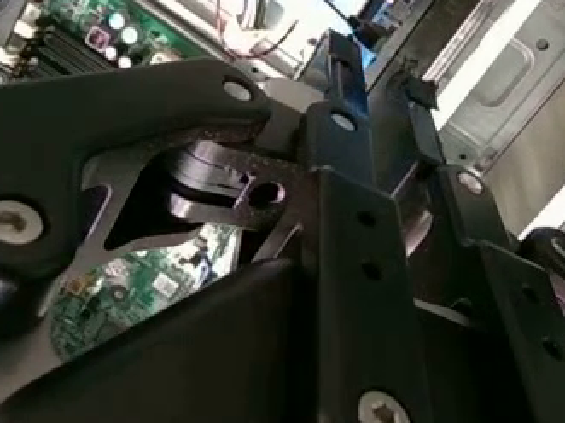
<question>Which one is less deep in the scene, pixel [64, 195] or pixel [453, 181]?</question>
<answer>pixel [64, 195]</answer>
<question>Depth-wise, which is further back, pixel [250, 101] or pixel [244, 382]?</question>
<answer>pixel [250, 101]</answer>
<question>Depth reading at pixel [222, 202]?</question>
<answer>0.112m</answer>
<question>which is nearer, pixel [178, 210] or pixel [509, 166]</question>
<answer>pixel [178, 210]</answer>
